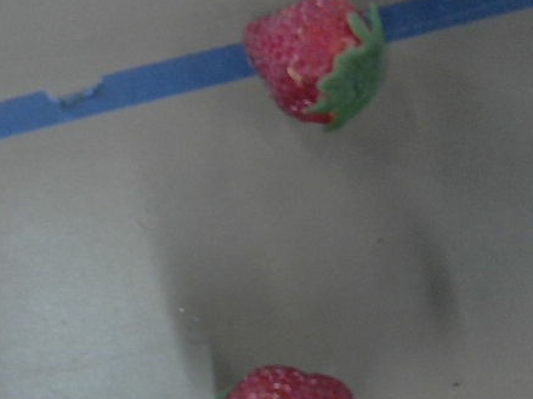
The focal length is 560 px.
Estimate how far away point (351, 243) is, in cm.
16.7
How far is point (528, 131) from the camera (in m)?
0.163
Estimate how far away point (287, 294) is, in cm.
16.9
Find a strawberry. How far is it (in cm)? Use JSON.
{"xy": [315, 51], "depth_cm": 13.2}
